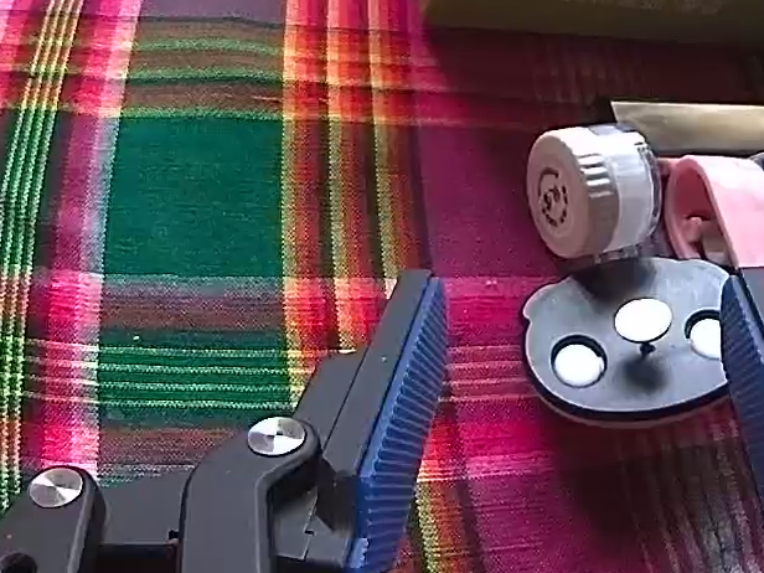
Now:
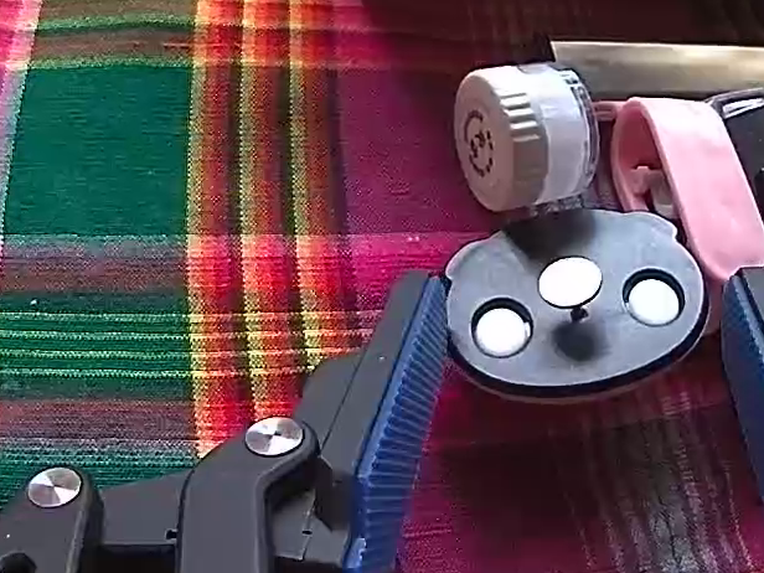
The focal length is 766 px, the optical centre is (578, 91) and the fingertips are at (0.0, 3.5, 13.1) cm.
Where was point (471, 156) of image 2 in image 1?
[545, 209]
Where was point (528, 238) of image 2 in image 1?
[594, 282]
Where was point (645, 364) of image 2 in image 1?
[702, 394]
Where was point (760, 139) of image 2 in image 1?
out of view
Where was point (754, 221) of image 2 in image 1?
out of view
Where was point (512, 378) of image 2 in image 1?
[585, 404]
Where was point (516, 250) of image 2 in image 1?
[585, 292]
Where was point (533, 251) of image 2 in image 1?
[600, 293]
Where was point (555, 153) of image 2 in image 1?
[624, 207]
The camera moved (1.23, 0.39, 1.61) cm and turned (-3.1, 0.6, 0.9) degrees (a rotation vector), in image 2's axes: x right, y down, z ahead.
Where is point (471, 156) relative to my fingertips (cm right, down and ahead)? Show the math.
Match in image 1: (545, 209)
Lens distortion: small
With the camera's turn undone = (545, 209) rotated by (3.1, -0.6, -0.9) degrees = (539, 167)
Parallax in x = 539 - 471 = 68 px
Pixels from centre = 539 - 578 = -39 px
Depth = (focal length * move right - pixels from centre * move ahead) / parallax = (766 * 1.23 - (-39) * 1.61) / 68 = (942.18 - (-62.79)) / 68 = 1004.97 / 68 = 14.8 cm
Right of the camera = (x - centre x) * depth / focal length = (471 - 578) * 14.8 / 766 = -2.1 cm
Down from the camera = (y - centre y) * depth / focal length = (156 - 91) * 14.8 / 766 = 1.3 cm
From the fingertips = (right, down, depth) - fingertips = (-2.1, 1.3, 14.8) - (0.0, 3.5, 13.1) = (-2.1, -2.2, 1.7) cm
Between the fingers? no
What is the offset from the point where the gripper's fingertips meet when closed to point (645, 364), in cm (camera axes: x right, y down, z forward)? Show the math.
Match in image 1: (702, 394)
Lens distortion: too large to triangulate
Depth by eye: about 11.7 cm
Right of the camera: about 1.1 cm
Down from the camera: about 4.4 cm
From the fingertips = (right, down, depth) - fingertips = (1.1, 4.4, 11.7) - (0.0, 3.5, 13.1) = (1.1, 0.9, -1.4) cm
Between the fingers? yes
